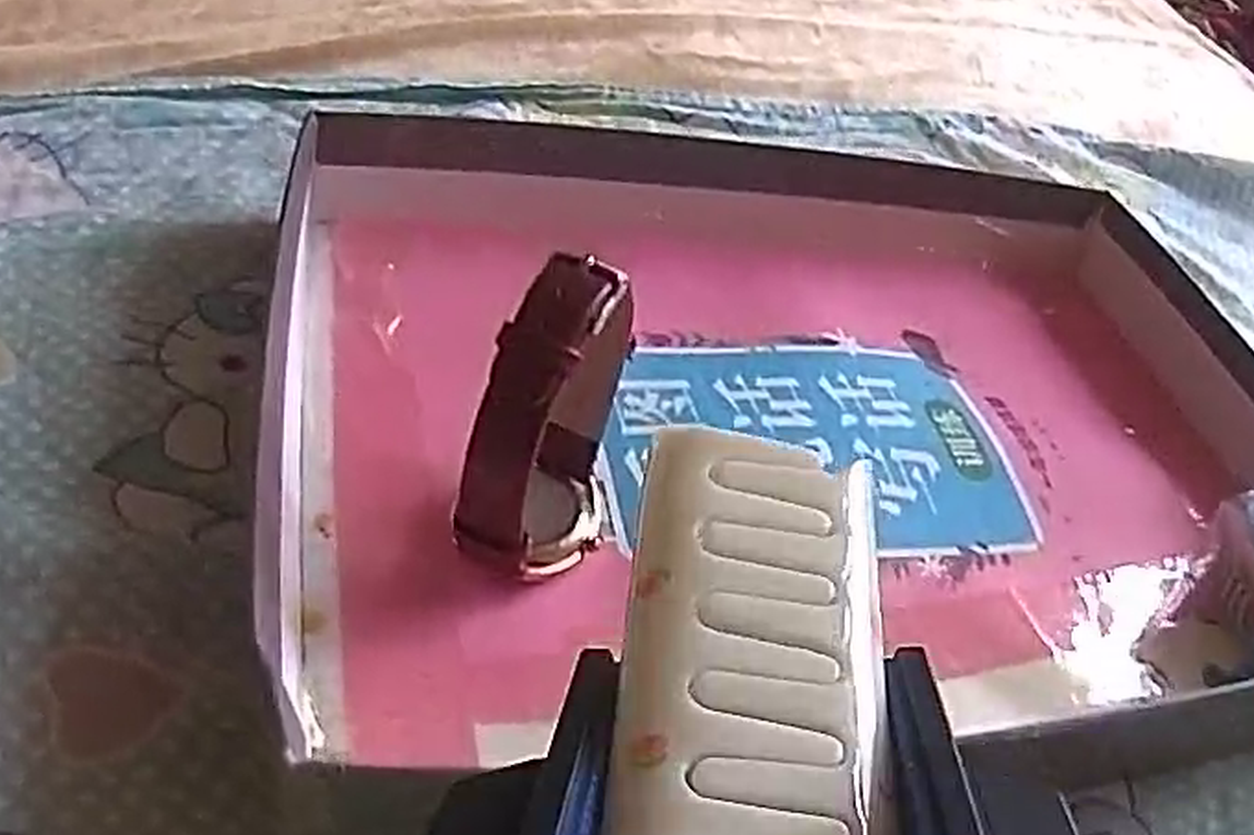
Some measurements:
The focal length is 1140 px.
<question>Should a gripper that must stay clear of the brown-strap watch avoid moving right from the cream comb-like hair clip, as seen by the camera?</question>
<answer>no</answer>
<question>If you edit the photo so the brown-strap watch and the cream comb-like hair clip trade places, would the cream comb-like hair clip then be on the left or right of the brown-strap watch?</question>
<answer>left</answer>
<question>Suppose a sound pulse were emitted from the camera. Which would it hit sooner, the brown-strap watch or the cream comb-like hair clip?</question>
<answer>the cream comb-like hair clip</answer>
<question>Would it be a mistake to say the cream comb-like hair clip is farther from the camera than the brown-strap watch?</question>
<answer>yes</answer>
